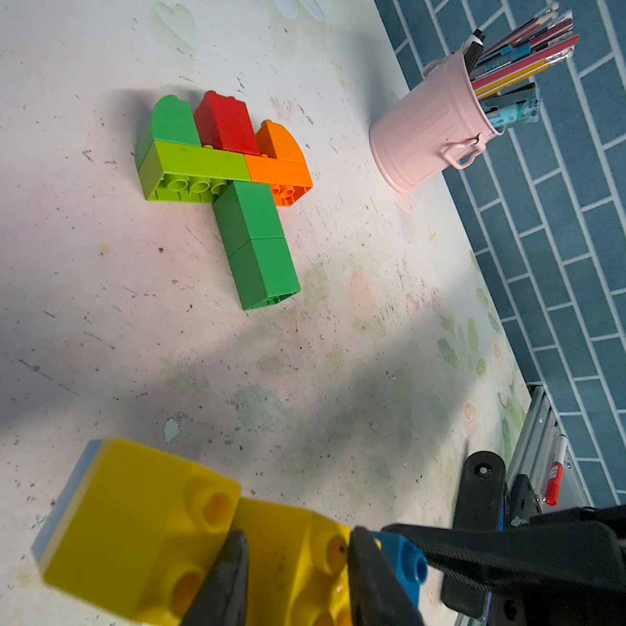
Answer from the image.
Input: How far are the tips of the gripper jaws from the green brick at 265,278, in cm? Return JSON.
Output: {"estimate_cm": 16.8}
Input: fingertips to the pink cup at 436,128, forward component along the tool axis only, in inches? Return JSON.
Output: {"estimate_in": 14.5}
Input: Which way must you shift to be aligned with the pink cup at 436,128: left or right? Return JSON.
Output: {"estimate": "right"}
